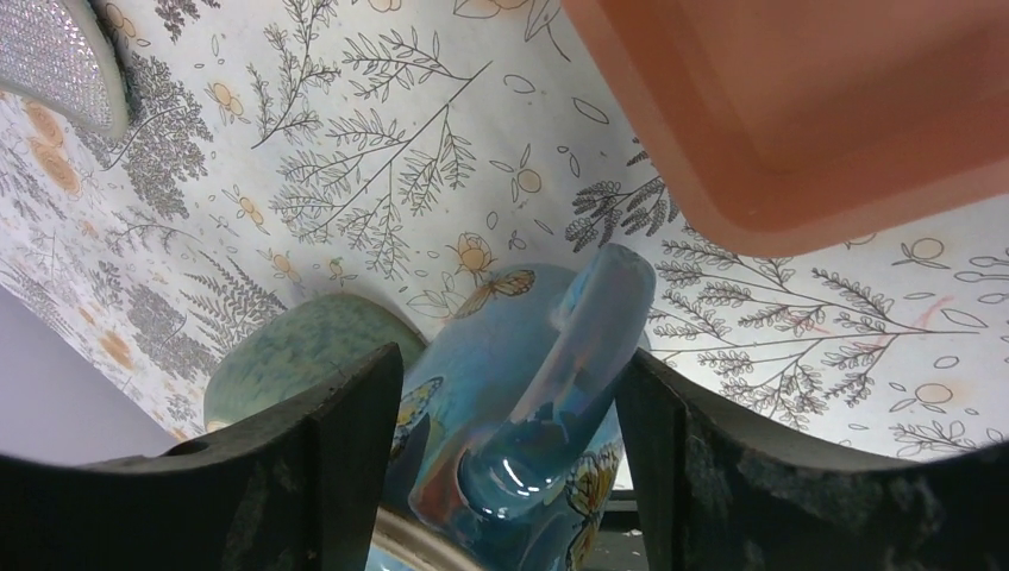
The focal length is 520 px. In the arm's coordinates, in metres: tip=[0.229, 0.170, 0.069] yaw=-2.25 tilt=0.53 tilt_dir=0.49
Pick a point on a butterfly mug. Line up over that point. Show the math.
Butterfly mug: at (506, 443)
Where the gripper would land: (506, 354)
Error right in the image ≈ 0.019 m
Error up in the image ≈ 0.014 m (measured in the arm's xy plane; from this camera angle, the point appears below the landing spot)
Image right, in the arm's axes = (cos(yaw), sin(yaw)) = (cos(-2.25), sin(-2.25)) = (-0.628, -0.778)
Image up, in the arm's axes = (-sin(yaw), cos(yaw)) = (0.778, -0.628)
Move = error right × image right + error up × image up = 0.019 × (-0.628, -0.778) + 0.014 × (0.778, -0.628) = (-0.001, -0.024) m
Goal = tip + move = (0.229, 0.170) + (-0.001, -0.024) = (0.228, 0.146) m
Length of the move = √((-0.001)² + (-0.024)²) = 0.024 m
Already lined up (within 0.02 m)? 0.024 ≥ 0.02, so no
